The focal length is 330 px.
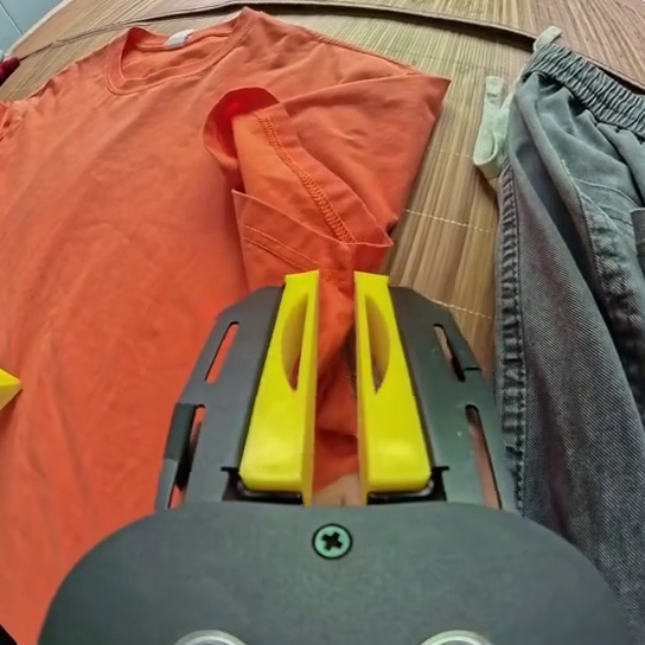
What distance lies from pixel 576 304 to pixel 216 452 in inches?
5.27

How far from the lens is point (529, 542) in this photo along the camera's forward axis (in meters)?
0.04

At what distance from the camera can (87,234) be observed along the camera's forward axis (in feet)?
0.72

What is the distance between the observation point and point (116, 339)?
0.631 feet

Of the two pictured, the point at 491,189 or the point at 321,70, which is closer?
the point at 491,189

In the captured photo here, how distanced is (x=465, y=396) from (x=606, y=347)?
71mm

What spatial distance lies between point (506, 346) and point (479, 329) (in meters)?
0.03

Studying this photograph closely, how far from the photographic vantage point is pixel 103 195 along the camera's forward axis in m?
0.23

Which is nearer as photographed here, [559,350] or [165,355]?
[559,350]

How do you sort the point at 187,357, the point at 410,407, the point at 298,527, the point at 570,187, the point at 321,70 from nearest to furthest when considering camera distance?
the point at 298,527, the point at 410,407, the point at 570,187, the point at 187,357, the point at 321,70

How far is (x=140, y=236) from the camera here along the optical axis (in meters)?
0.21

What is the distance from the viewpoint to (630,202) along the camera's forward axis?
107mm

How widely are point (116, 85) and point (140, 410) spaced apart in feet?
1.19

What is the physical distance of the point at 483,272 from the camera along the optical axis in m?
0.18

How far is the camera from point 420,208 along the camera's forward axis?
19.7 centimetres

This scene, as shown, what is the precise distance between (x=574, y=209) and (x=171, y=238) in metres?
0.23

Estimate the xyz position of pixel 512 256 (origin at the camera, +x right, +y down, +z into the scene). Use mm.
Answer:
(98, -32, 151)

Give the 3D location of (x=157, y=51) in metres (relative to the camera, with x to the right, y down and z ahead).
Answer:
(-0.215, -0.331, 0.298)

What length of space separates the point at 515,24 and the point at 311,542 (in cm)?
46.0

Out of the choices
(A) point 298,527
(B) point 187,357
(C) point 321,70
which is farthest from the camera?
(C) point 321,70

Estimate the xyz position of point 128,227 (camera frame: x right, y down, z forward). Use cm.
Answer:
(-14.5, -6.8, 21.6)

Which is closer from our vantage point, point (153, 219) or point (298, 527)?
point (298, 527)

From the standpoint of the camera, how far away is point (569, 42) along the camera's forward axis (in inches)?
8.57
